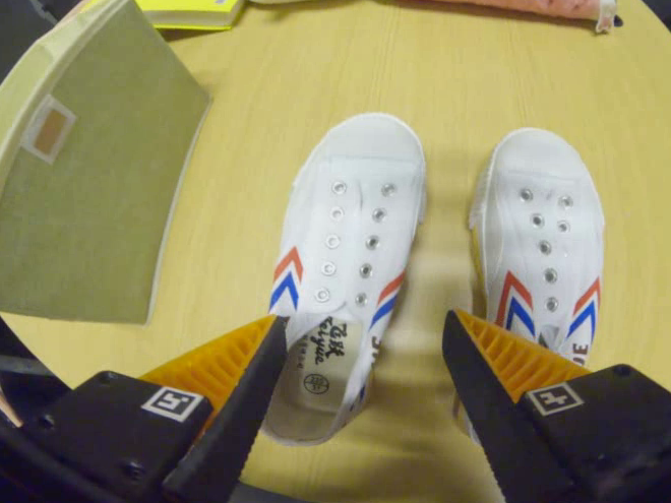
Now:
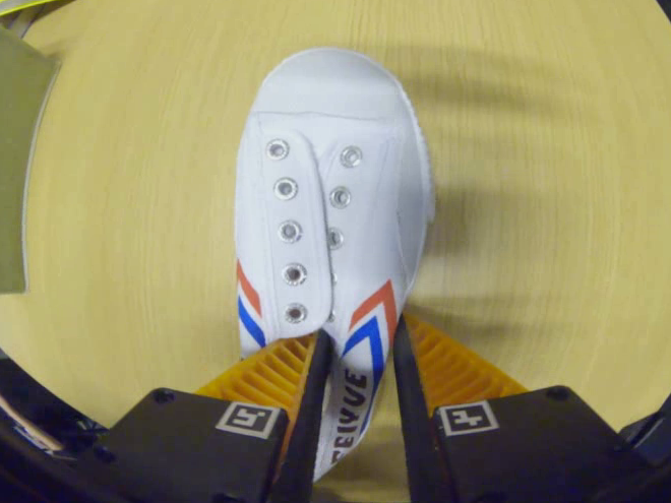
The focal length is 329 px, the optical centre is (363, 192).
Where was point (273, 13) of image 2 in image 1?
[447, 85]
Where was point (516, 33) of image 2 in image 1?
[610, 110]
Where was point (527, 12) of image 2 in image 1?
[613, 94]
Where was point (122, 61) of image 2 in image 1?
[292, 103]
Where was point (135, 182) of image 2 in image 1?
hidden
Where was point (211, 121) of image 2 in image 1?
[420, 168]
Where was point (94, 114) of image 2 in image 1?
[265, 148]
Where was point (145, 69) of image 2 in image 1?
[329, 115]
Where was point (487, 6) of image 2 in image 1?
[589, 90]
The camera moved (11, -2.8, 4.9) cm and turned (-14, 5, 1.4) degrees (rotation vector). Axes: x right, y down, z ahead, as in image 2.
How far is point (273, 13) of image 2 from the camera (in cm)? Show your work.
Same point in image 1: (447, 85)
Lens distortion: too large to triangulate
Estimated depth ≈ 18.8 cm
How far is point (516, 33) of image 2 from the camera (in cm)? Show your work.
Same point in image 1: (610, 110)
Lens distortion: too large to triangulate
Estimated depth ≈ 17.7 cm
